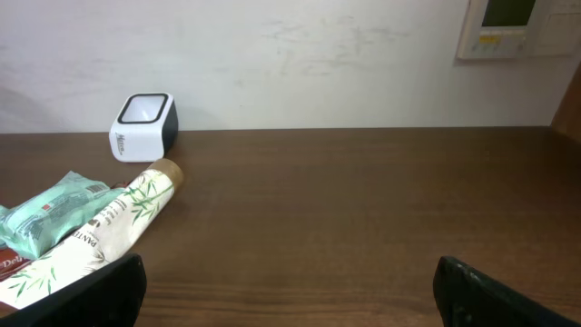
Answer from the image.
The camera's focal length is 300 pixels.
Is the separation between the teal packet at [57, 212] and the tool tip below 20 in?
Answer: yep
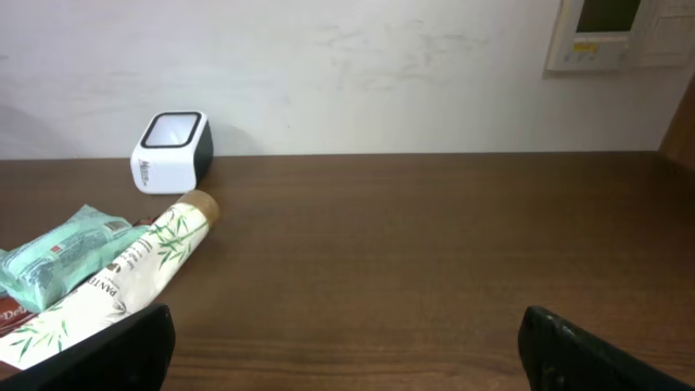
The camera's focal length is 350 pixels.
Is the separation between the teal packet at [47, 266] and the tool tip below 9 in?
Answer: nope
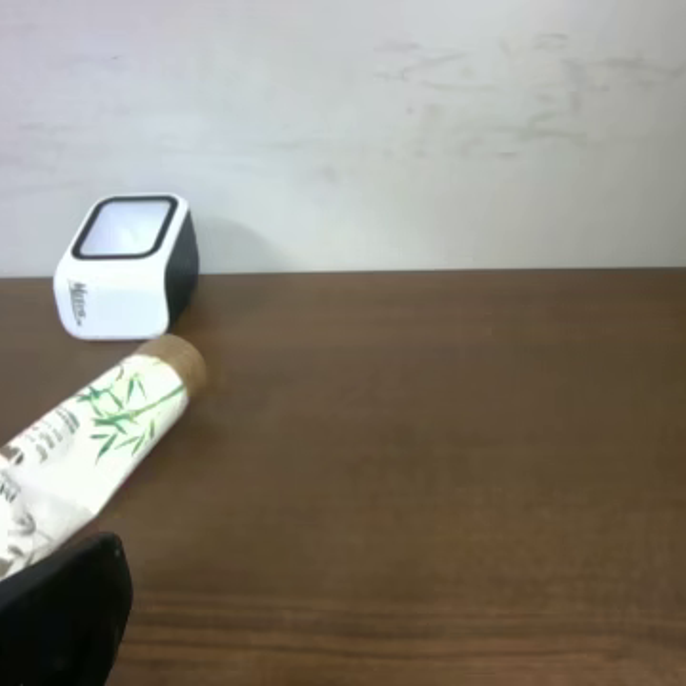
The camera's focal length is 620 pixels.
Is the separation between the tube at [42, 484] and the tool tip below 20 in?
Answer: yep
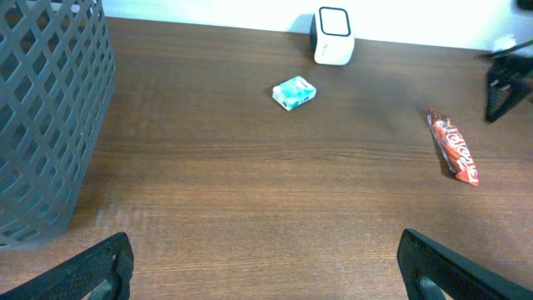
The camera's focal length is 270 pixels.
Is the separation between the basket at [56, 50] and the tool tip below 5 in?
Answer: nope
